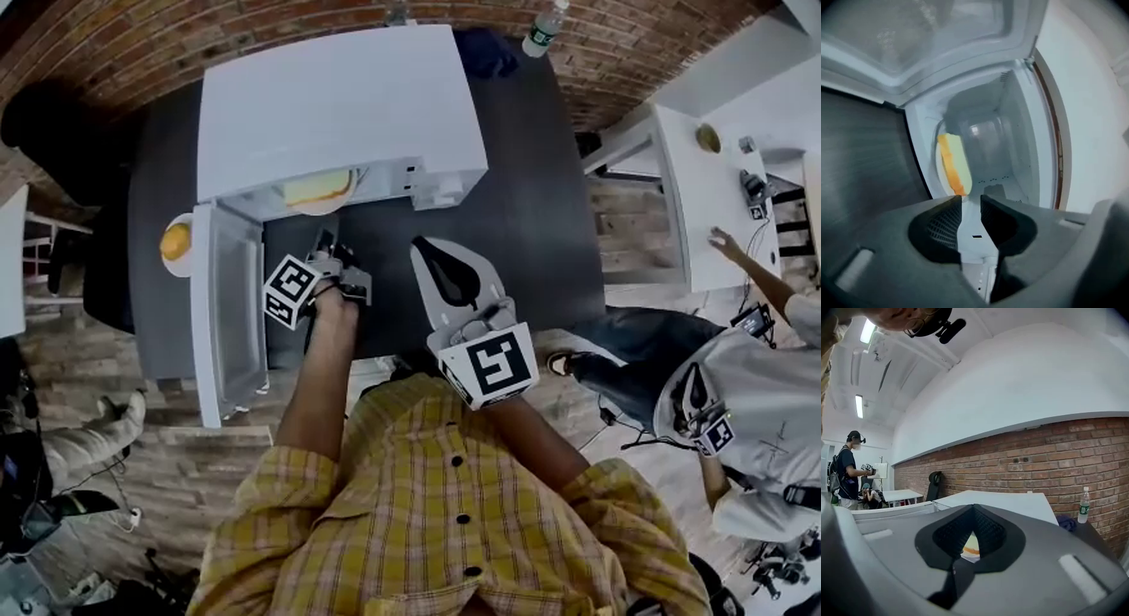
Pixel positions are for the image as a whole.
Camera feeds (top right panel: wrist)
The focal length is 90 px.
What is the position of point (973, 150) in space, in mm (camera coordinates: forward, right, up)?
(424, -7, 16)

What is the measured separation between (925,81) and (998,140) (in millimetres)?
346

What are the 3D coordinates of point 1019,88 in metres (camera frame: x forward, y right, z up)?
(0.115, 0.070, 0.103)

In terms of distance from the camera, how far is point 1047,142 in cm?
12.2

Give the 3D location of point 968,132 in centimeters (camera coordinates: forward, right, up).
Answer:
(40.4, -3.1, 9.7)

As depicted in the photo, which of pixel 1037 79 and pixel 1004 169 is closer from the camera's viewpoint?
pixel 1037 79

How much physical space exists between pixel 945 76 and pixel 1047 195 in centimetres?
29.3

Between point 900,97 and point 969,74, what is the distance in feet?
0.44

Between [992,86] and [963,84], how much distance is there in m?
0.07

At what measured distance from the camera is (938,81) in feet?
0.40

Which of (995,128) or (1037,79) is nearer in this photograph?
(1037,79)

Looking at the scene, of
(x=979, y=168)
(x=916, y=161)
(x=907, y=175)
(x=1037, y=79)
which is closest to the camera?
(x=1037, y=79)

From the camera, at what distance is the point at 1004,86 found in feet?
0.55

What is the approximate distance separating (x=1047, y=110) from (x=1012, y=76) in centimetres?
7.8

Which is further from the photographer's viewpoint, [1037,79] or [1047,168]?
[1047,168]

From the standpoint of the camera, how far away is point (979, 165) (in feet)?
1.43

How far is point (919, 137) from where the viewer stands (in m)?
0.17

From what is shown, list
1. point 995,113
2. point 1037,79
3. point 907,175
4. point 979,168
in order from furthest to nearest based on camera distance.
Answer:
point 979,168, point 995,113, point 907,175, point 1037,79

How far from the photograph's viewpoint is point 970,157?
0.43 m

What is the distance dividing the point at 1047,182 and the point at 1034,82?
0.568 feet

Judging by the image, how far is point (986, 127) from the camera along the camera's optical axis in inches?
15.38

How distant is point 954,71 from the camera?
0.361 feet

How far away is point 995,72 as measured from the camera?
4.57 inches
